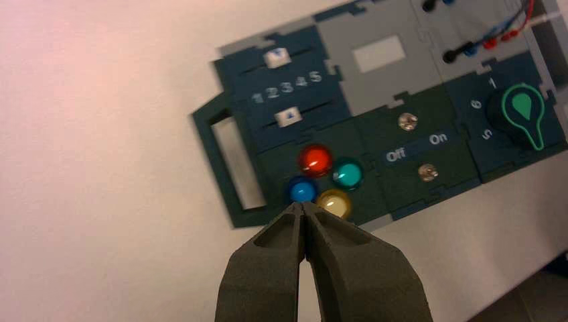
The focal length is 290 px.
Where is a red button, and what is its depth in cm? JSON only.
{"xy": [315, 159], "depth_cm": 26.9}
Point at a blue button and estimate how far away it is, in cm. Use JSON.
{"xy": [302, 191], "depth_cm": 26.8}
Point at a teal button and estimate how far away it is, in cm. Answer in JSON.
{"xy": [346, 174], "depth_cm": 27.1}
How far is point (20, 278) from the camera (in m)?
0.34
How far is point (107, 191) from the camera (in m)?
0.35
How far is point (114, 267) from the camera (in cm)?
34.9
